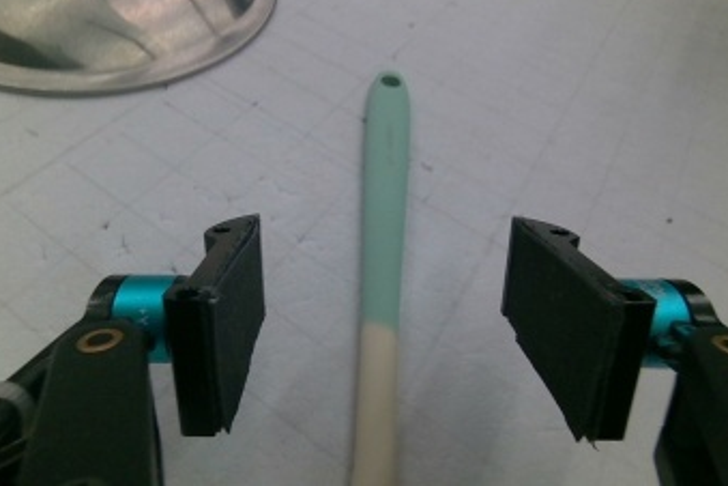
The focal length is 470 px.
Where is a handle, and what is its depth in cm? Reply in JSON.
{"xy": [385, 218], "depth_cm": 14.1}
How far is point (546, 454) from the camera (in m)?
0.112
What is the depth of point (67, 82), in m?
0.161
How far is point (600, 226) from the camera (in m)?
0.155
